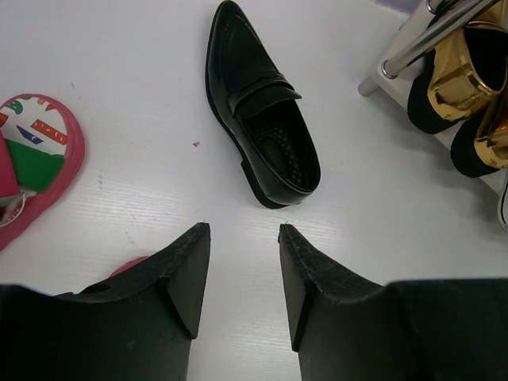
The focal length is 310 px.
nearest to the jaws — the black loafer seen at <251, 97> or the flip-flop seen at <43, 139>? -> The black loafer
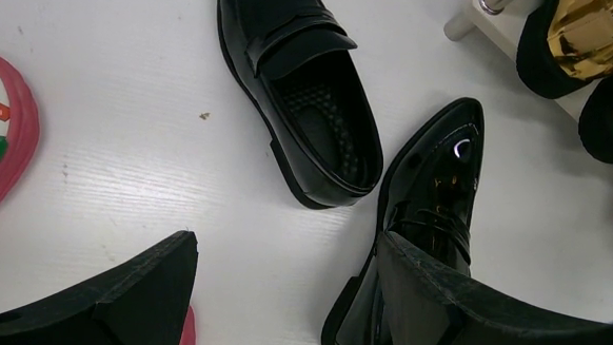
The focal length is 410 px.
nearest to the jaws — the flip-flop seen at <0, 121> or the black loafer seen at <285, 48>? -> The black loafer
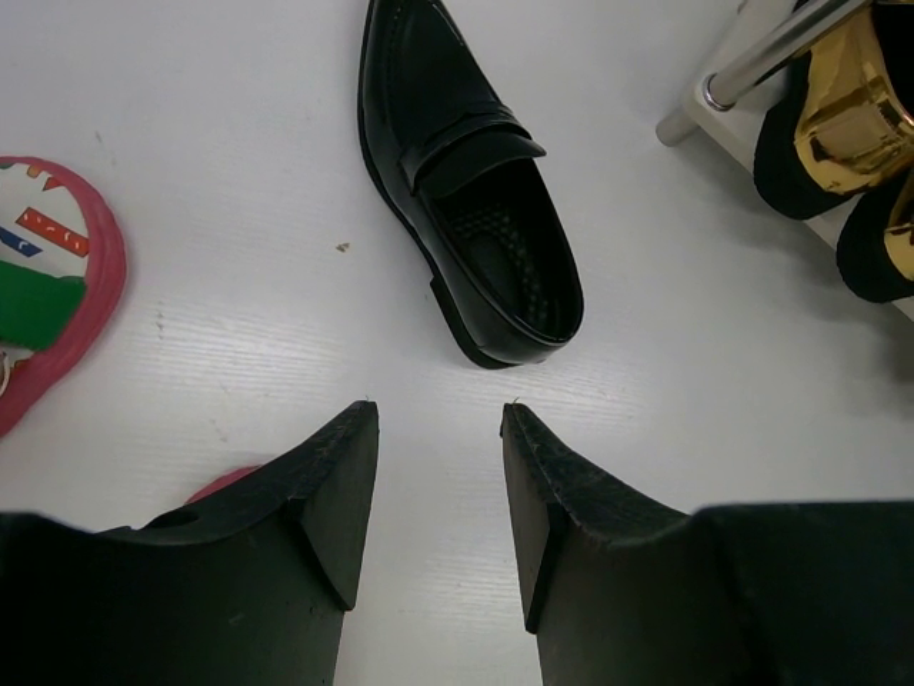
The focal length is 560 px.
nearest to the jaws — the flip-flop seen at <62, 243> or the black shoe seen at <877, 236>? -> The flip-flop
